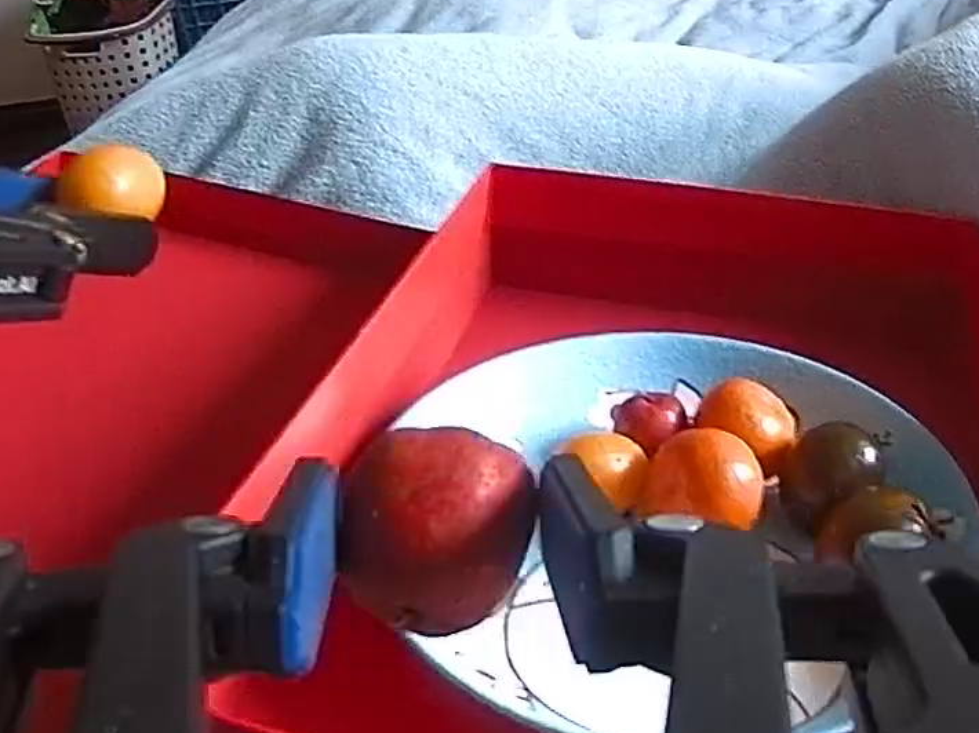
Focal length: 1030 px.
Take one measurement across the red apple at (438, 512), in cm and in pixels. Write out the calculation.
Real span ≈ 2.9 cm
Opposite edges: (438, 427), (438, 635)
Apparent span = 635 - 427 = 208 px
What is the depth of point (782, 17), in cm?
99.7
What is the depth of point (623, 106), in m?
0.63
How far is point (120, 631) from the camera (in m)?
0.07
